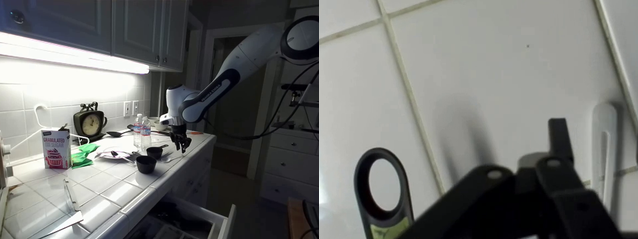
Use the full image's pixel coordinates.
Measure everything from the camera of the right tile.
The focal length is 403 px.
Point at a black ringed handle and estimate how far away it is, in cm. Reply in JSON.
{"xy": [385, 214], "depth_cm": 17.4}
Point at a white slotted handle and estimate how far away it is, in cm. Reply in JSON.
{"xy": [604, 114], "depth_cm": 20.0}
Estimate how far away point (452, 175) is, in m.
0.206
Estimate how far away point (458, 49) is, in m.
0.205
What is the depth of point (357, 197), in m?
0.172
